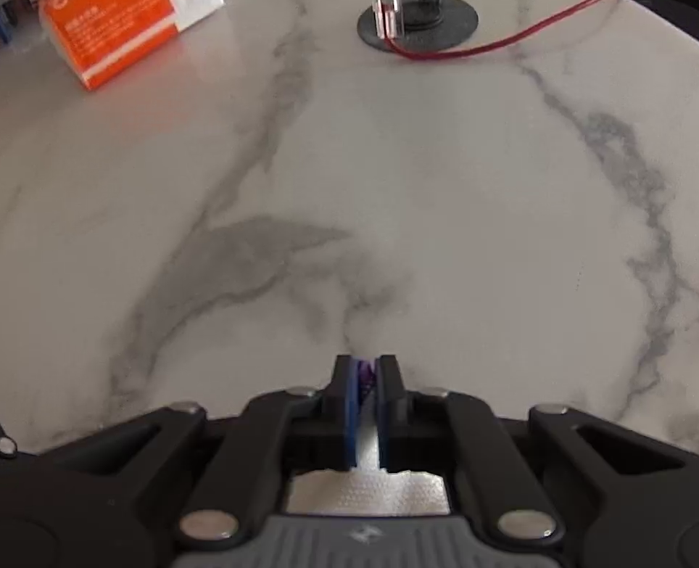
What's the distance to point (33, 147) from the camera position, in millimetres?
340 millimetres
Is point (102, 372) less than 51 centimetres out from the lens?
yes
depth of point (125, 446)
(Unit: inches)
3.1 inches
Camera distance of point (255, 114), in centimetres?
30.9 centimetres
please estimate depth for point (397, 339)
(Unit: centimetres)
21.6 centimetres
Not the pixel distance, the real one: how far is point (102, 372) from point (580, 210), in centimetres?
23.4 centimetres
